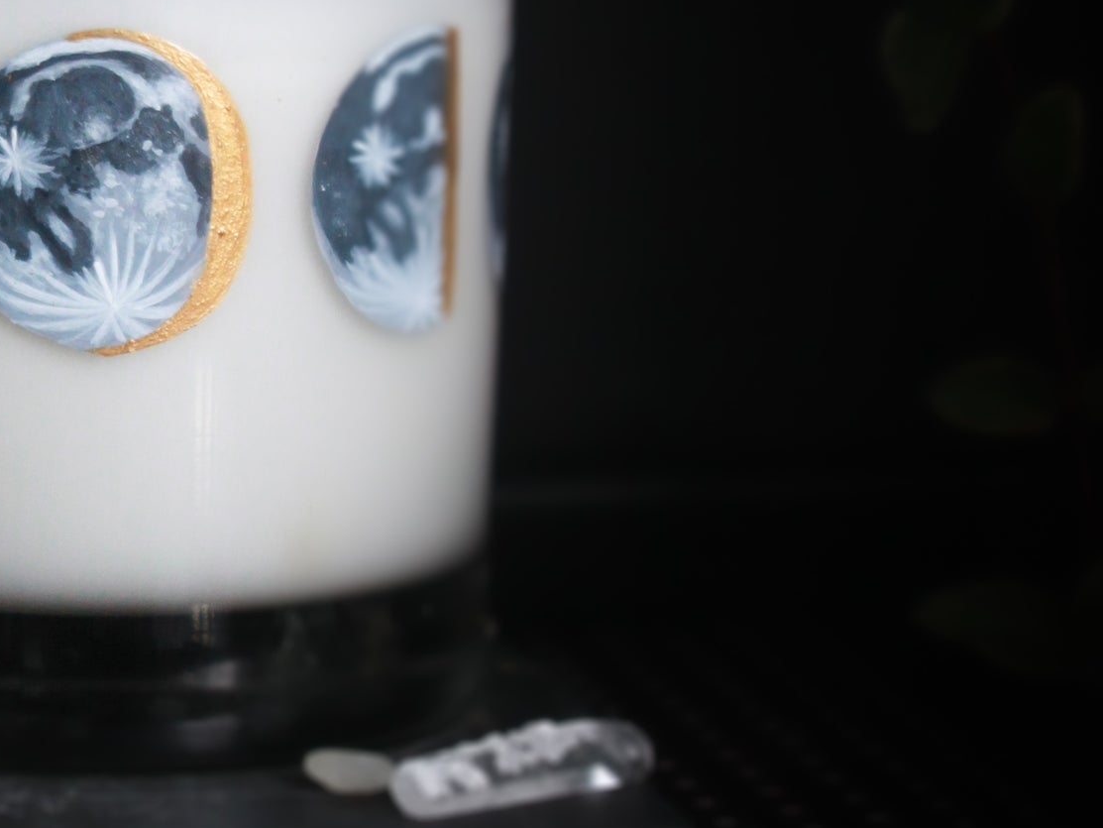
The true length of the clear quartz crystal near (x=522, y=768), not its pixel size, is 2.5 centimetres.
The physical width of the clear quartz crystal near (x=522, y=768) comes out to 0.7 centimetres.
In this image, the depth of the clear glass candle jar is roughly 35.3 centimetres.
